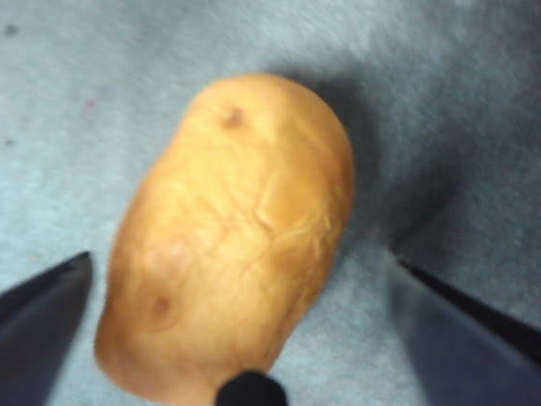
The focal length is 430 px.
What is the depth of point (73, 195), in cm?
15.9
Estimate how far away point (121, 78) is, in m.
0.155
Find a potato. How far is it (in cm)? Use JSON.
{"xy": [233, 226], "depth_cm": 9.6}
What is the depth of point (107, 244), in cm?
15.7
